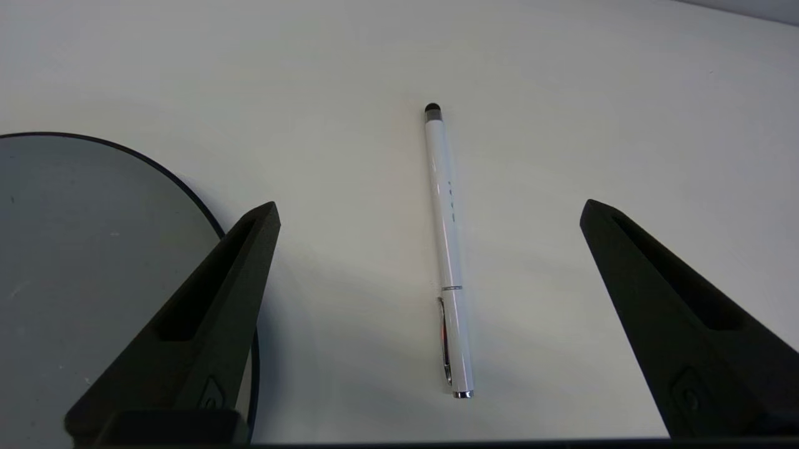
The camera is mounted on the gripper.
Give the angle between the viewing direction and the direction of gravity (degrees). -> 13
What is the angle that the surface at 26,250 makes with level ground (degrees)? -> 6
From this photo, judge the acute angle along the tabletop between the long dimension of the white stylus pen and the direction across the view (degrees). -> 86
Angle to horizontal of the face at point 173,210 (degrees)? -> 28
